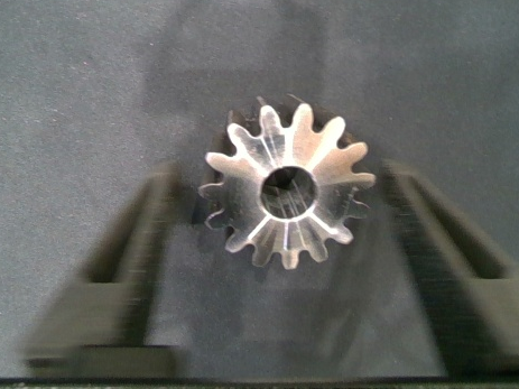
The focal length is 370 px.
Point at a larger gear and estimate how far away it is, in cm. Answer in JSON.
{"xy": [288, 187], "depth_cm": 10.9}
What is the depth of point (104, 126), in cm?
12.5
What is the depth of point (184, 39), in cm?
11.6
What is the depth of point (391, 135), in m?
0.129
